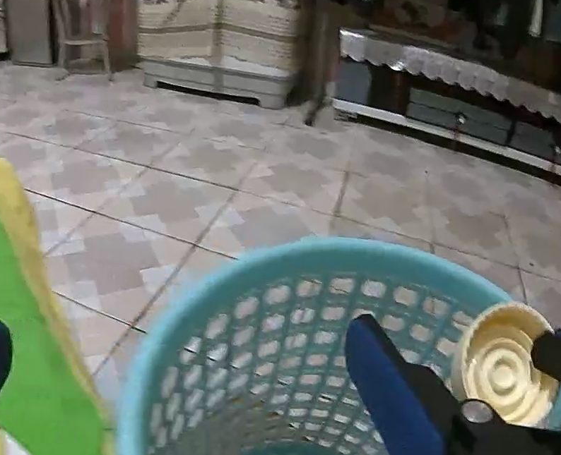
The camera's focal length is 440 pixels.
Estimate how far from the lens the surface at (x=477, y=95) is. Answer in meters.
The depth is 1.743 meters.
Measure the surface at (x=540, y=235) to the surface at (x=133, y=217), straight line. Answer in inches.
About 54.1 inches apart.
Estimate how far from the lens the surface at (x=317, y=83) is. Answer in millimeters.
I'd estimate 2045 millimeters.
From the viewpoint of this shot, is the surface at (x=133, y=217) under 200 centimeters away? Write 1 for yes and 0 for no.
1
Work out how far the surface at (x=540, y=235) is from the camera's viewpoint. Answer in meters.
Its depth is about 1.381 meters.
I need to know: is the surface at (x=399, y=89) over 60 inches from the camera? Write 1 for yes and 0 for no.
1
